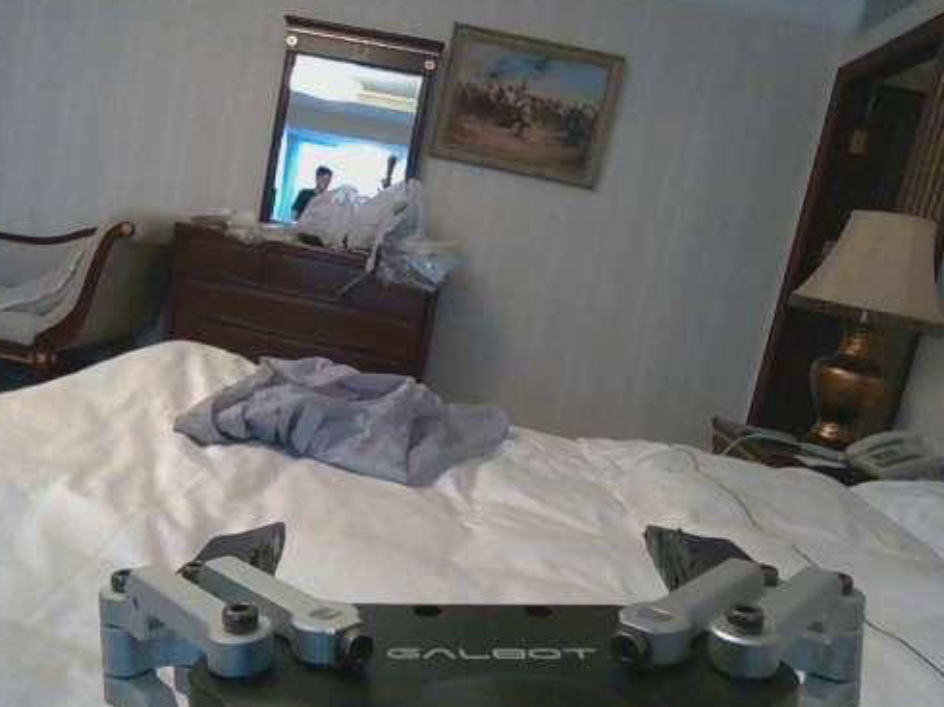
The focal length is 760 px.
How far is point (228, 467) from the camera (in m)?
1.047
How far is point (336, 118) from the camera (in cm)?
356.7
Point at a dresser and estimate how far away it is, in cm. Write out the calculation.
Position in the image: (268, 297)
Endpoints: (171, 282), (429, 329)
Span in pixels = √((429 − 171)² + (329 − 282)²) = 262 px
Physical span ≈ 112.9 cm
Distance = focal length × physical span / span in pixels = 760 × 112.9 / 262 = 327.5 cm
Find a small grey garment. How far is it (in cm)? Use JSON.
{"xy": [380, 426], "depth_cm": 123.9}
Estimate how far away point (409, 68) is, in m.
3.507
